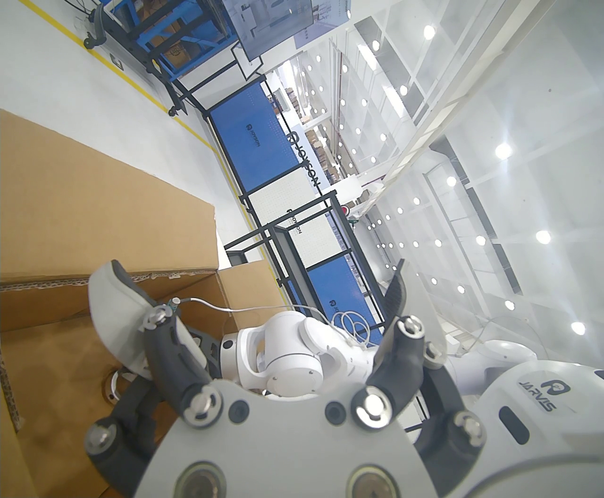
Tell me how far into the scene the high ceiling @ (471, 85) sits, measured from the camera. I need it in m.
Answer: 3.50 metres
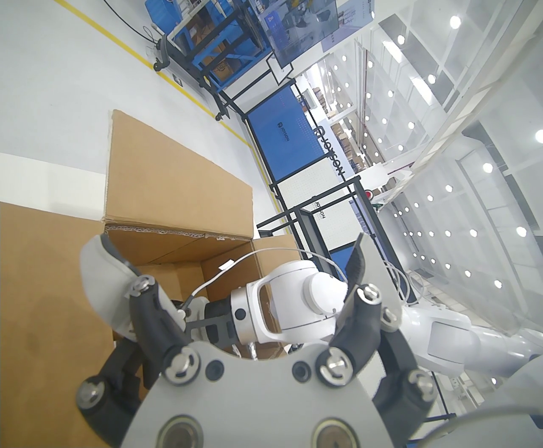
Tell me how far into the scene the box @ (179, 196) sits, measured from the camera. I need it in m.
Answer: 0.27 metres
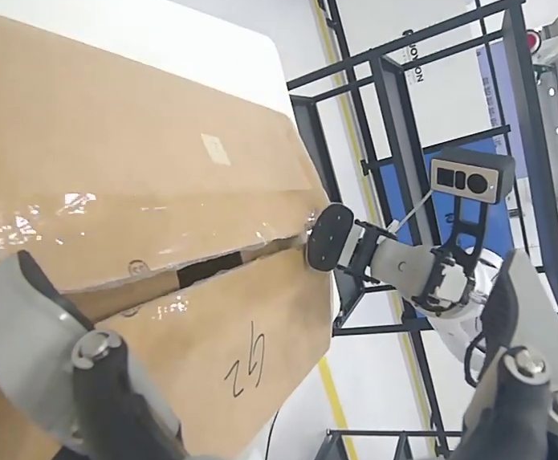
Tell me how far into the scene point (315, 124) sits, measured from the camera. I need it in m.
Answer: 1.42 metres
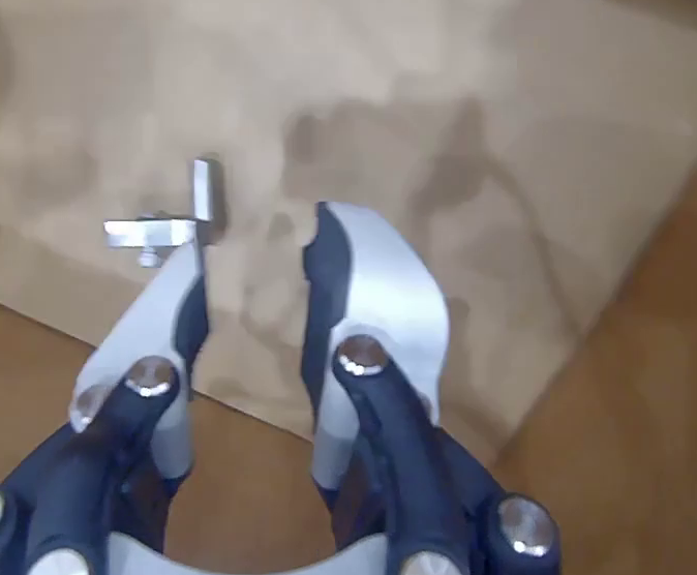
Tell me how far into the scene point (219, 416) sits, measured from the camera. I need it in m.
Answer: 0.23 metres
